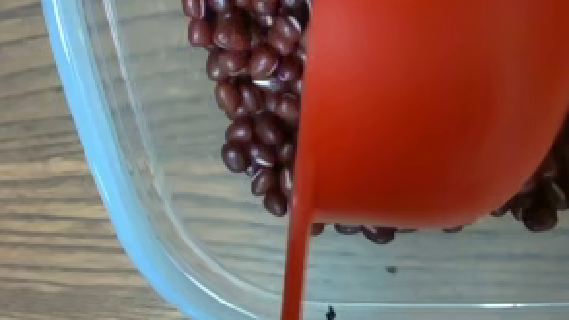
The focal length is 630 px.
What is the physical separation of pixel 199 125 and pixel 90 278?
81 millimetres

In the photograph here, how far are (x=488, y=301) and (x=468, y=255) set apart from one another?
0.019 metres

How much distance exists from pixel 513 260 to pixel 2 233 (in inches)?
7.15

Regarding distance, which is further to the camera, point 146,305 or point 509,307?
point 146,305

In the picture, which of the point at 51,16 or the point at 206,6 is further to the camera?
the point at 206,6

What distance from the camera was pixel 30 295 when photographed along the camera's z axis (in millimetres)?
248

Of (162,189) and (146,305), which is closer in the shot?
(162,189)

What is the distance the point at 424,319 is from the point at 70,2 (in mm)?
155

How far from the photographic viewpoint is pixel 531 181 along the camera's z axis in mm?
141

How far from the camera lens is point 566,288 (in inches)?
7.70

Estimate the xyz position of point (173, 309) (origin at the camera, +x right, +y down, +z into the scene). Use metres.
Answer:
(-0.041, 0.055, 0.235)

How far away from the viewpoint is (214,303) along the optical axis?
5.29 inches

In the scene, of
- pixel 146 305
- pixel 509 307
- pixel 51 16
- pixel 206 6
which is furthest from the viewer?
pixel 146 305

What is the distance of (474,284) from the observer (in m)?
0.202

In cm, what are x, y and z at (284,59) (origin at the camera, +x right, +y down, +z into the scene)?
(0.0, -2.4, 14.9)

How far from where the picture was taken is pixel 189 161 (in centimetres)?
20.6

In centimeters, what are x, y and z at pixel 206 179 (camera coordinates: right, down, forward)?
(-2.5, 0.6, 20.7)

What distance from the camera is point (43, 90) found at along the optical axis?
207 millimetres

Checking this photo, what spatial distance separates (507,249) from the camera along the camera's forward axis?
194 millimetres

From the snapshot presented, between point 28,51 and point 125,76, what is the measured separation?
33 millimetres

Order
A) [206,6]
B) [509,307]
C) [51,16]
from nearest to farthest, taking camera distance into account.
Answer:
[51,16], [206,6], [509,307]

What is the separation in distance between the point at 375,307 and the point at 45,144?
12.5 cm

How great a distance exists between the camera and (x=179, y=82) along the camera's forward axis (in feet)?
0.637
